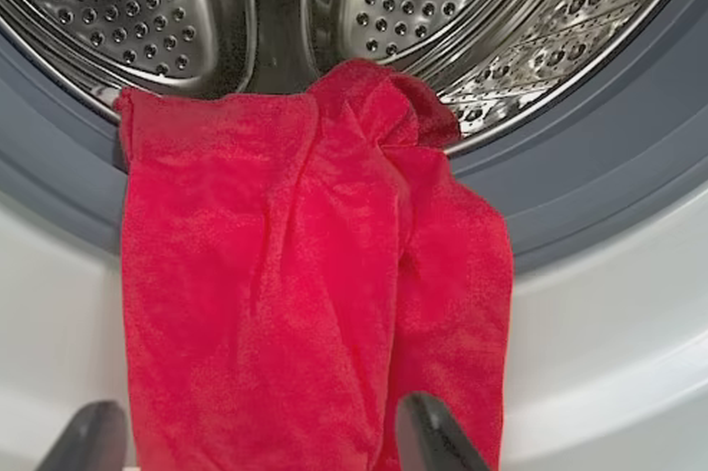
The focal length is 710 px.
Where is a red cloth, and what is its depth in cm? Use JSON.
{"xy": [318, 254], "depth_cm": 19.8}
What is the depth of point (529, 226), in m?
0.230
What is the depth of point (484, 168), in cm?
26.0
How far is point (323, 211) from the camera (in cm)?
20.1
